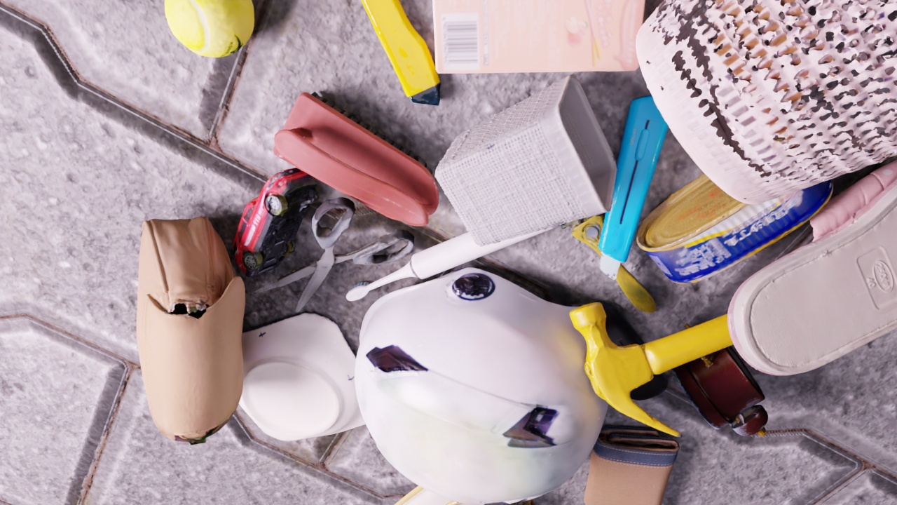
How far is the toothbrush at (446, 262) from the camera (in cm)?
60.3
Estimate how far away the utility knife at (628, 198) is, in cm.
54.0
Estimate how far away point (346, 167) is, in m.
0.513
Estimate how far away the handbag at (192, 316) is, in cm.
61.0
